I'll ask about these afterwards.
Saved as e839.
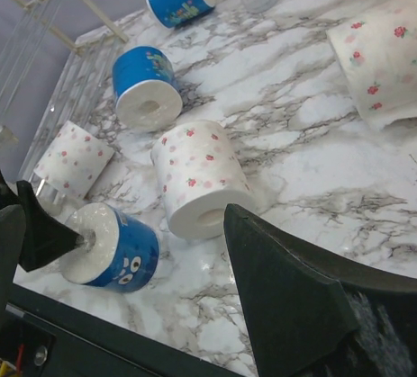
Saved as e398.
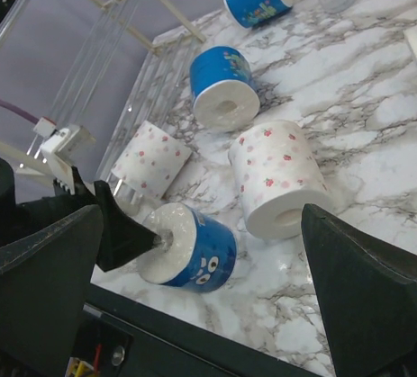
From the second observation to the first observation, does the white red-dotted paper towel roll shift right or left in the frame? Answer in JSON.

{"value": "left"}

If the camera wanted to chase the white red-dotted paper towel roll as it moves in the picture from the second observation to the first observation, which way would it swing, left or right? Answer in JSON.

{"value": "left"}

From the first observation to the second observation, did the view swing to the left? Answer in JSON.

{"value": "yes"}

